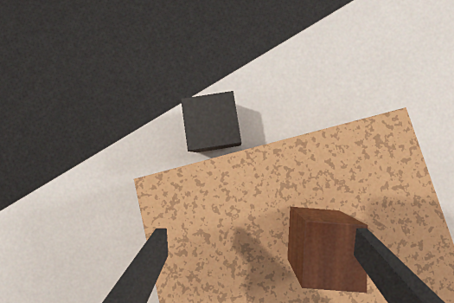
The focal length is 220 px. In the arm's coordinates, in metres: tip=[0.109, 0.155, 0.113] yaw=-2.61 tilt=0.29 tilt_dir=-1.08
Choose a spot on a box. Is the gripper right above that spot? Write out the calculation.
Box: pixel (248, 235)
Spot straight below the gripper: (252, 212)
Gap right in the image: about -0.003 m
Gap up in the image: about -0.015 m
Image right, in the arm's axes = (cos(yaw), sin(yaw)) = (cos(-2.61), sin(-2.61)) = (-0.862, -0.507)
Image up, in the arm's axes = (-sin(yaw), cos(yaw)) = (0.507, -0.862)
Move = gap right * image right + gap up * image up = -0.003 * (-0.862, -0.507) + (-0.015) * (0.507, -0.862) = (-0.005, 0.014) m
Target = tip + move = (0.109, 0.155) + (-0.005, 0.014) = (0.104, 0.169) m
Distance to move = sqrt((-0.005)^2 + 0.014^2) = 0.015 m
Lined up (within 0.02 m)? 0.015 < 0.02, so yes
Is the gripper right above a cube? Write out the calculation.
Cube: pixel (325, 249)
Spot straight below the gripper: (252, 212)
Gap right in the image: about 0.036 m
Gap up in the image: about -0.011 m
Image right, in the arm's axes = (cos(yaw), sin(yaw)) = (cos(-2.61), sin(-2.61)) = (-0.862, -0.507)
Image up, in the arm's axes = (-sin(yaw), cos(yaw)) = (0.507, -0.862)
Move = gap right * image right + gap up * image up = 0.036 * (-0.862, -0.507) + (-0.011) * (0.507, -0.862) = (-0.037, -0.009) m
Target = tip + move = (0.109, 0.155) + (-0.037, -0.009) = (0.072, 0.146) m
Distance to move = sqrt((-0.037)^2 + (-0.009)^2) = 0.038 m
Lined up (within 0.02 m)? 0.038 >= 0.02, so no
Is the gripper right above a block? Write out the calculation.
Block: pixel (211, 122)
Spot straight below the gripper: (252, 212)
Gap right in the image: about -0.034 m
Gap up in the image: about 0.067 m
Image right, in the arm's axes = (cos(yaw), sin(yaw)) = (cos(-2.61), sin(-2.61)) = (-0.862, -0.507)
Image up, in the arm's axes = (-sin(yaw), cos(yaw)) = (0.507, -0.862)
Move = gap right * image right + gap up * image up = -0.034 * (-0.862, -0.507) + 0.067 * (0.507, -0.862) = (0.063, -0.041) m
Target = tip + move = (0.109, 0.155) + (0.063, -0.041) = (0.172, 0.114) m
Distance to move = sqrt(0.063^2 + (-0.041)^2) = 0.075 m
Lined up (within 0.02 m)? 0.075 >= 0.02, so no
